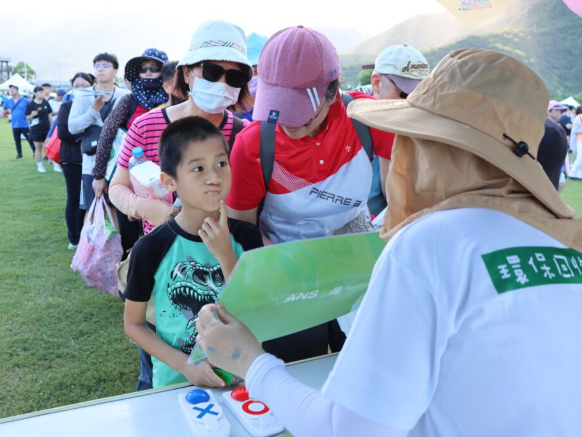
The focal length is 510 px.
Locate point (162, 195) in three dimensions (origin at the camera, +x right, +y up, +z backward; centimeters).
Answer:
(-46, 8, -185)

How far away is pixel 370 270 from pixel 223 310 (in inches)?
14.6

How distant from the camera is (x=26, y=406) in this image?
2719 millimetres

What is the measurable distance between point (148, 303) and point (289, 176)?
61 centimetres

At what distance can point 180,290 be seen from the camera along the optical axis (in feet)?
5.21

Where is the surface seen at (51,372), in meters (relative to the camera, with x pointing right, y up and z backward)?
(-1.44, -0.92, -3.08)

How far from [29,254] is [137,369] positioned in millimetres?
2846

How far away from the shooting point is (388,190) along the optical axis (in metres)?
0.91

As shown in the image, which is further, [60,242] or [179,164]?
[60,242]

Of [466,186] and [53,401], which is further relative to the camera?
[53,401]

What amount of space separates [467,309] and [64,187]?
30.3ft

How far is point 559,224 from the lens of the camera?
82cm

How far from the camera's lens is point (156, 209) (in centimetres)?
188

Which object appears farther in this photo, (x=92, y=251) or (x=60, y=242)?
(x=60, y=242)

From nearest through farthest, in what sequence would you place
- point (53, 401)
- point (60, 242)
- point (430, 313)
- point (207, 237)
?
point (430, 313), point (207, 237), point (53, 401), point (60, 242)

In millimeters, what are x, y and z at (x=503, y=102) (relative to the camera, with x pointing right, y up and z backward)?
(328, 179, -796)

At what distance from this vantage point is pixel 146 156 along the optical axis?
85.1 inches

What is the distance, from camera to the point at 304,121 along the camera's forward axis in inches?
63.3

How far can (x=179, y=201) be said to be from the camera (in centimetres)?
178

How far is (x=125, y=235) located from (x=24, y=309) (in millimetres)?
1125

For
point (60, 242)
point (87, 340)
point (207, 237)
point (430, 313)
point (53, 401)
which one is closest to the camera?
point (430, 313)

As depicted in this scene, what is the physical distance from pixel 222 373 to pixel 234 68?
1322mm

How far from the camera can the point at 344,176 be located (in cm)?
174
